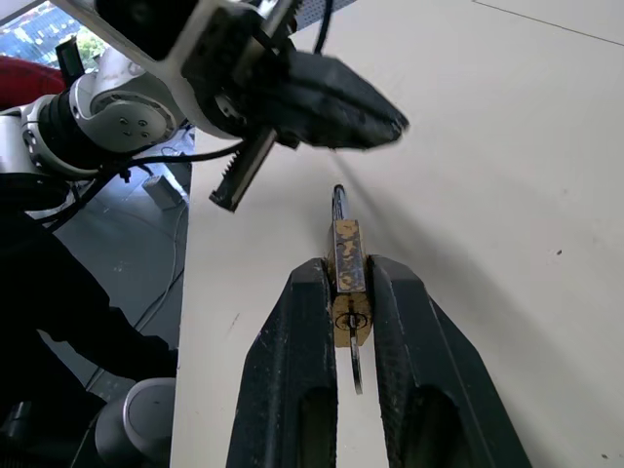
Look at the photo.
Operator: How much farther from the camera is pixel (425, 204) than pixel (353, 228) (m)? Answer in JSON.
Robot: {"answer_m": 0.131}
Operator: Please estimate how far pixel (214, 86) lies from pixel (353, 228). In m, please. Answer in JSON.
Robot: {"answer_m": 0.093}
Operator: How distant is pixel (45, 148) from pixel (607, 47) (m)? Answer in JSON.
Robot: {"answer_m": 0.383}
